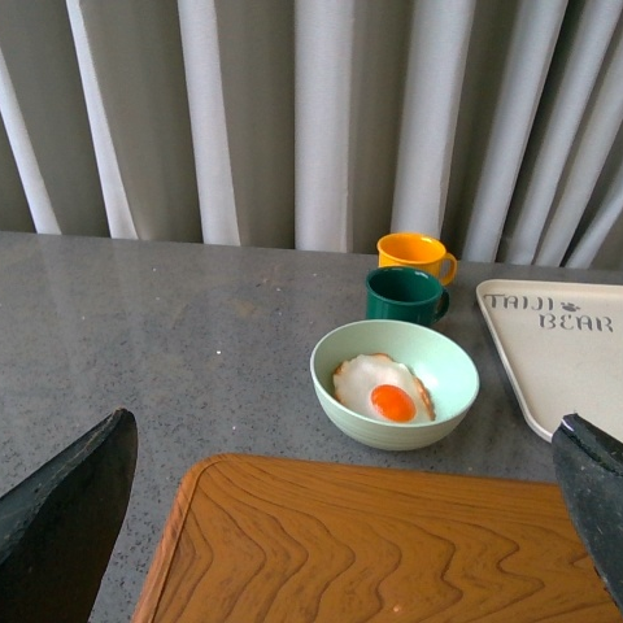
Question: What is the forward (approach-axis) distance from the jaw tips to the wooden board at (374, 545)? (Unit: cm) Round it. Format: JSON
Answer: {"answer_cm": 13}

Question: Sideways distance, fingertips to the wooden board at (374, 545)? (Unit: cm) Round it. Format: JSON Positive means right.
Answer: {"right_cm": 4}

